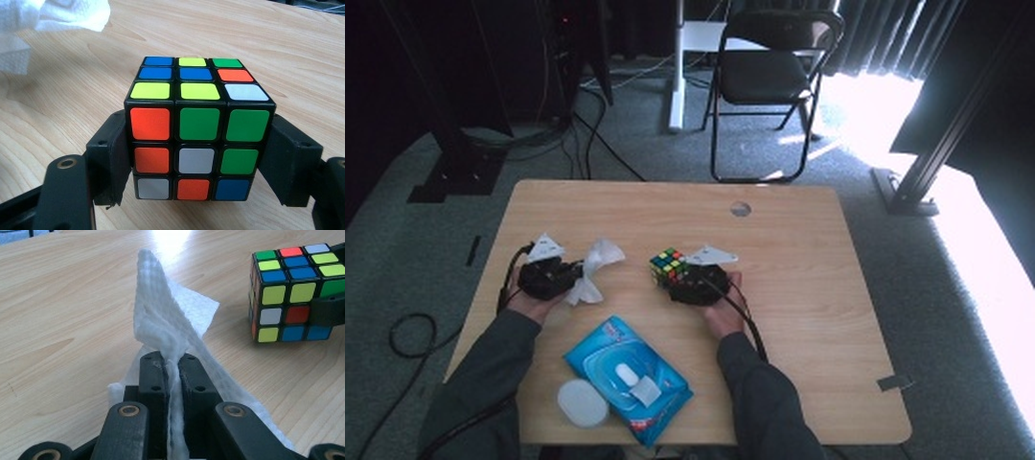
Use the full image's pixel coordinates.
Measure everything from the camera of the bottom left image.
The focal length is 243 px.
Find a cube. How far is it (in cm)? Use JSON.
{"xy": [293, 292], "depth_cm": 17.3}
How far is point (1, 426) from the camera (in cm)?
16.5
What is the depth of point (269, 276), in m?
0.18
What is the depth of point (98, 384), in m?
0.19
